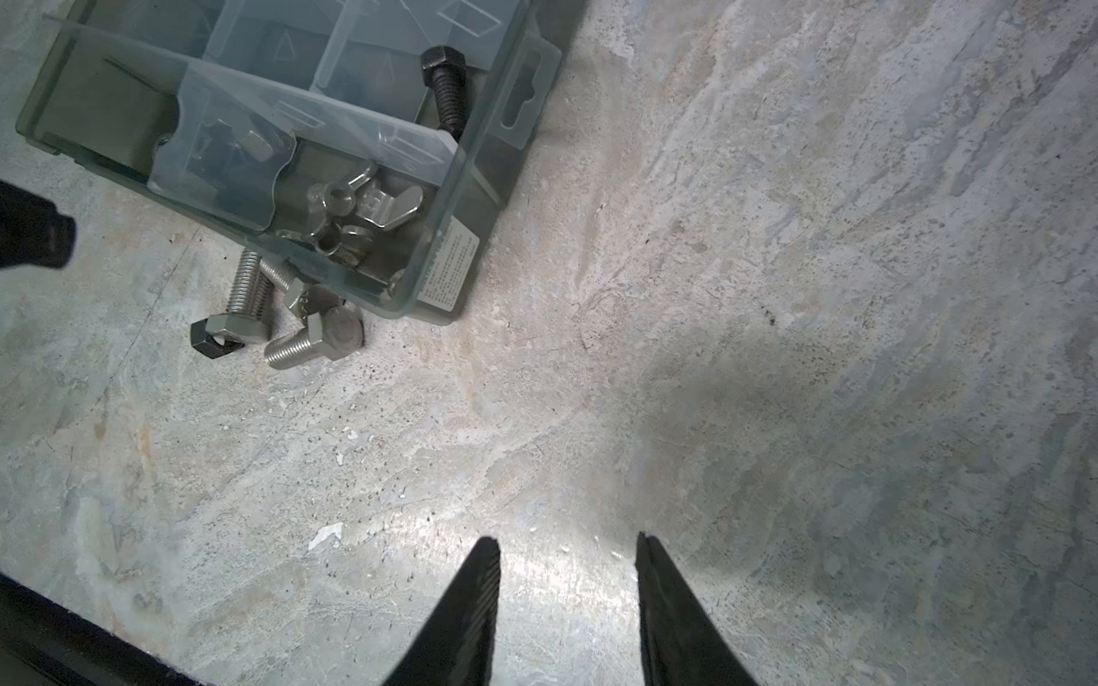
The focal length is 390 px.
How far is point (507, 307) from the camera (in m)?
0.187
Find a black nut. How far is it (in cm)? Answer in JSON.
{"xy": [203, 341], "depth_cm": 20.5}
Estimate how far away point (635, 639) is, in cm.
15.3
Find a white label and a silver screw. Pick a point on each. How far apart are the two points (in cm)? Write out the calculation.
White label: pixel (444, 282), depth ≈ 16.6 cm
Silver screw: pixel (329, 336), depth ≈ 18.5 cm
Difference across the image ≈ 6.5 cm
Depth difference = 18.5 − 16.6 = 1.9 cm
Total distance = √(difference across the image² + depth difference²) = √(6.5² + 1.9²) = 6.8 cm
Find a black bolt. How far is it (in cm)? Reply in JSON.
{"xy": [440, 63], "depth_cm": 19.0}
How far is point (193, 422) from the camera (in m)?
0.225
